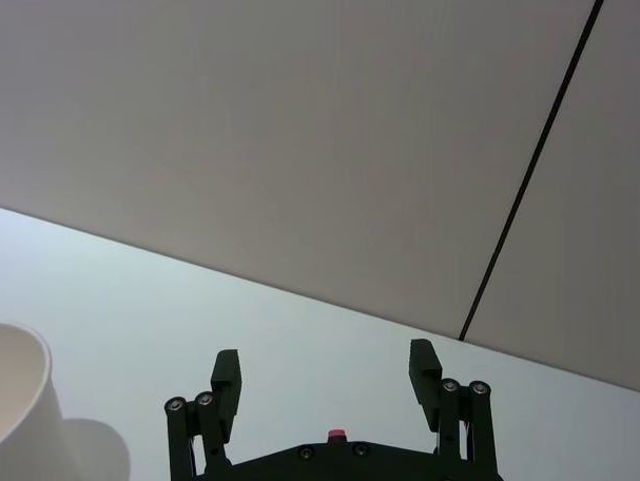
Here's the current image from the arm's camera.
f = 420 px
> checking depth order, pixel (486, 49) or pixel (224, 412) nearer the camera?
pixel (224, 412)
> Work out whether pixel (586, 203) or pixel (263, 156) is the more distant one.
pixel (263, 156)
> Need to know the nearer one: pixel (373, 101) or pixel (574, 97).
pixel (574, 97)
